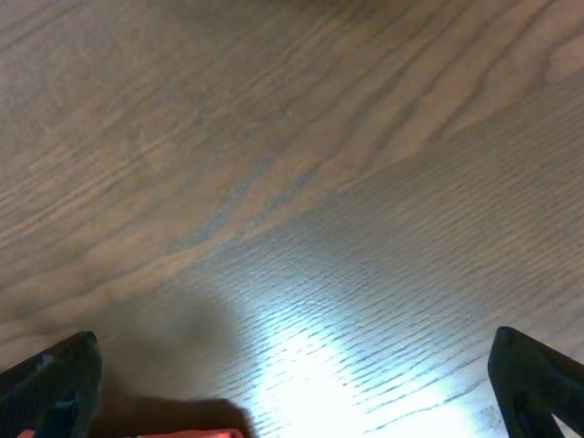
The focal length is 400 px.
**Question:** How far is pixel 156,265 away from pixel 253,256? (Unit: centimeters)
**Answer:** 7.1

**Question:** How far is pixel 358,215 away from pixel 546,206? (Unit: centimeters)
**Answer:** 11.9

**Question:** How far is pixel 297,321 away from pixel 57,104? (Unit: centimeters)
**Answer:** 22.5

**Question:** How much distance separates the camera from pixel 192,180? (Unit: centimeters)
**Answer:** 26.9

